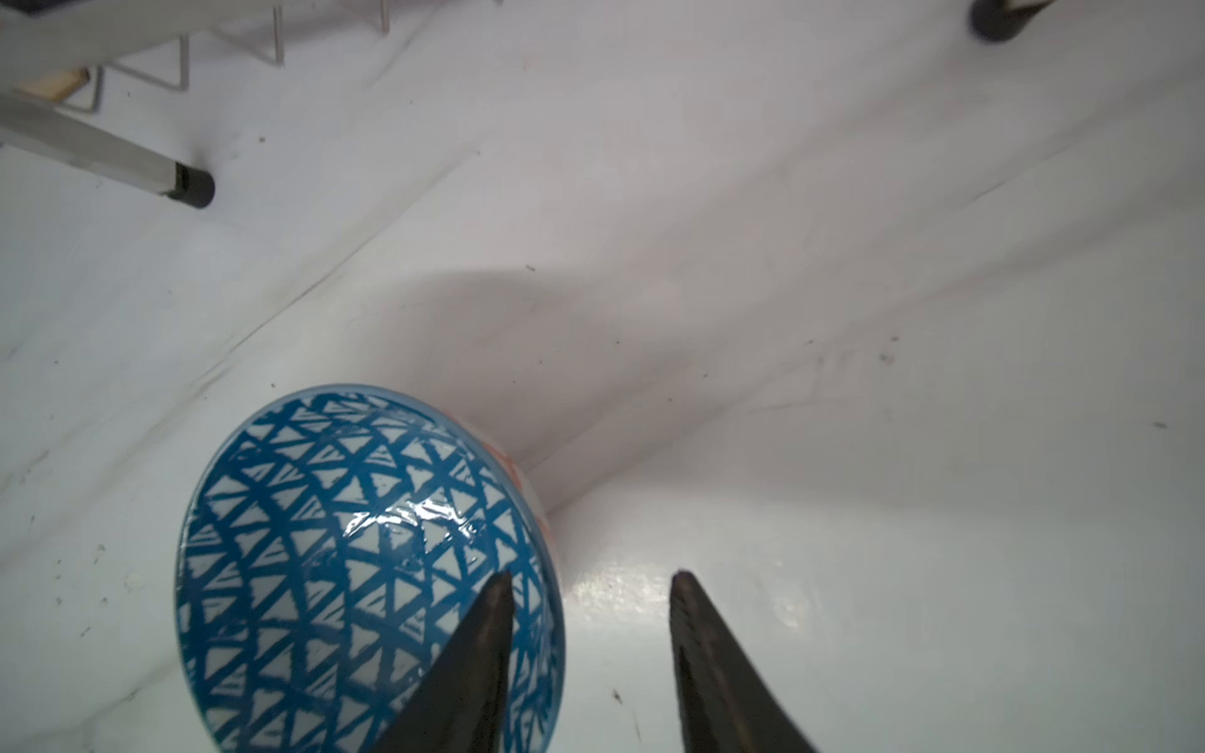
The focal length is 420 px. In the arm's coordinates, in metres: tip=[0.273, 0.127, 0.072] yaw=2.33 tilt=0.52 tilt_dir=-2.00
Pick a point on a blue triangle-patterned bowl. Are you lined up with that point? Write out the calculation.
Blue triangle-patterned bowl: pixel (364, 554)
Going straight down, the gripper lands at: (615, 506)
Offset right in the image: about -0.091 m
Offset up in the image: about -0.017 m
Image right, in the arm's axes = (cos(yaw), sin(yaw)) = (cos(2.33), sin(2.33)) = (-0.688, 0.725)
Image up, in the arm's axes = (-sin(yaw), cos(yaw)) = (-0.725, -0.688)
Move = offset right * image right + offset up * image up = -0.091 * (-0.688, 0.725) + (-0.017) * (-0.725, -0.688) = (0.075, -0.054) m
New position = tip + move = (0.273, 0.127) + (0.075, -0.054) = (0.348, 0.073) m
Length of the move = sqrt(0.075^2 + (-0.054)^2) = 0.092 m
Lined up (within 0.02 m)? 0.092 >= 0.02, so no
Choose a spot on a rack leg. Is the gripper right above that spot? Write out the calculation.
Rack leg: pixel (189, 186)
Going straight down, the gripper lands at: (615, 506)
Offset right in the image: about -0.176 m
Offset up in the image: about 0.118 m
Image right, in the arm's axes = (cos(yaw), sin(yaw)) = (cos(2.33), sin(2.33)) = (-0.688, 0.725)
Image up, in the arm's axes = (-sin(yaw), cos(yaw)) = (-0.725, -0.688)
Move = offset right * image right + offset up * image up = -0.176 * (-0.688, 0.725) + 0.118 * (-0.725, -0.688) = (0.036, -0.209) m
New position = tip + move = (0.273, 0.127) + (0.036, -0.209) = (0.309, -0.082) m
Length of the move = sqrt(0.036^2 + (-0.209)^2) = 0.212 m
Lined up (within 0.02 m)? 0.212 >= 0.02, so no
